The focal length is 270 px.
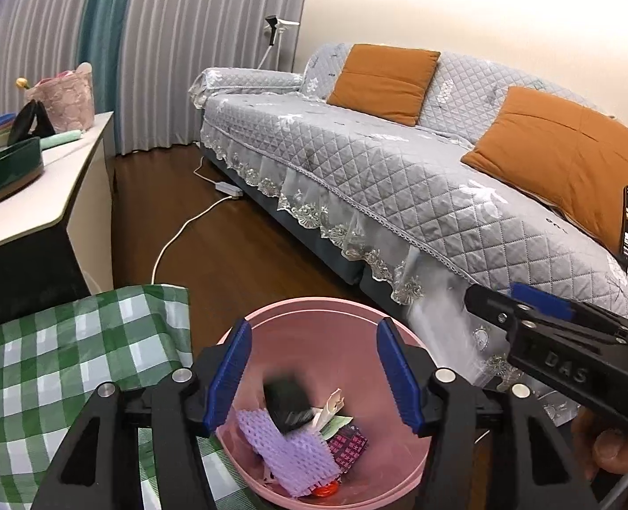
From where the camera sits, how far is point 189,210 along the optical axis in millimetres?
1030

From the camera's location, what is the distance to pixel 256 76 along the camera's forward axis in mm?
1390

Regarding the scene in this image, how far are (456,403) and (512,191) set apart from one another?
54.7 cm

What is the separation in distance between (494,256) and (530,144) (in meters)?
0.322

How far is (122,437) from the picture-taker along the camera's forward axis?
5.3 centimetres

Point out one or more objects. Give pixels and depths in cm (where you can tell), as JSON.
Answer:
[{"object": "white side table", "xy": [32, 213]}, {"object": "pink bin", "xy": [405, 488]}, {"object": "grey quilted sofa", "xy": [405, 173], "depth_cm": 48.3}, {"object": "patterned wrapper", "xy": [348, 444], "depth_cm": 33.8}, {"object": "green checked cloth", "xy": [50, 364]}, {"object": "blurred black band", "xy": [287, 403]}]

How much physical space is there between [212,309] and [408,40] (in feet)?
5.004

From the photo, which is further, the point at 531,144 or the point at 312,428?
the point at 531,144

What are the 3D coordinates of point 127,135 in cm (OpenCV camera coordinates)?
(-136.8, -87.2, 151.6)

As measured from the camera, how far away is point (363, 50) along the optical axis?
3.563 ft

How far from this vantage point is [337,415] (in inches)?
16.56

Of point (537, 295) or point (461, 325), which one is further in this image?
point (461, 325)

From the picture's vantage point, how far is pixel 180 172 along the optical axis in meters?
1.371

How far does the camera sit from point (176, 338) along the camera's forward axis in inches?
9.68

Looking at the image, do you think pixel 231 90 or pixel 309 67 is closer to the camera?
pixel 231 90

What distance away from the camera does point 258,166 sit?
2.993 ft

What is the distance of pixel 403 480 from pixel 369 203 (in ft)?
1.652

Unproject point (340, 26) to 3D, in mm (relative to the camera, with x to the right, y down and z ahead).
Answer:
(179, -1560, 1369)
